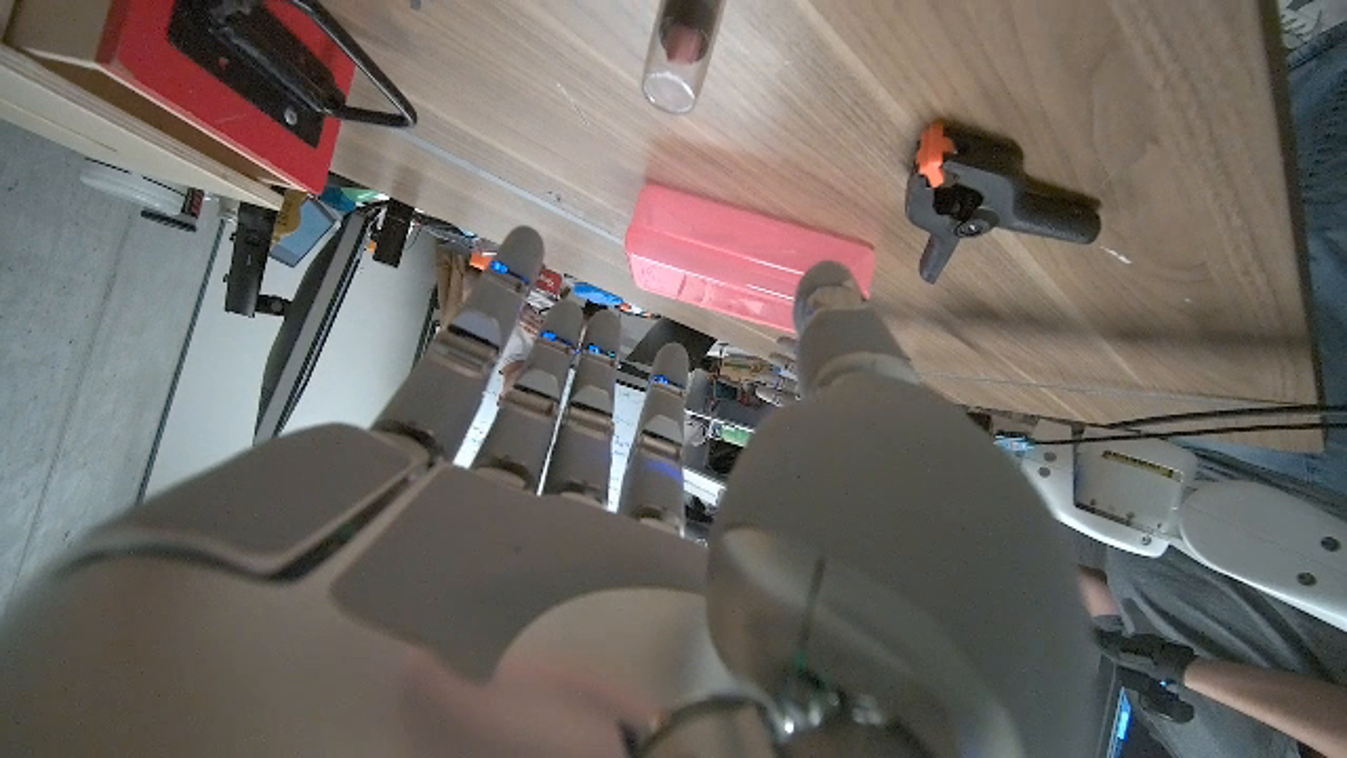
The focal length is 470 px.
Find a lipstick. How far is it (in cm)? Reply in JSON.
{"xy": [678, 51], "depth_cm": 14.0}
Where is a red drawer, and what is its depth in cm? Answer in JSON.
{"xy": [179, 76], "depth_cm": 21.9}
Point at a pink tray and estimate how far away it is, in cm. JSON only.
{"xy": [731, 257], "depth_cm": 37.2}
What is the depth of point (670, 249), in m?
0.375
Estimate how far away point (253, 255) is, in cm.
78.8
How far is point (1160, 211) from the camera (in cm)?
24.7
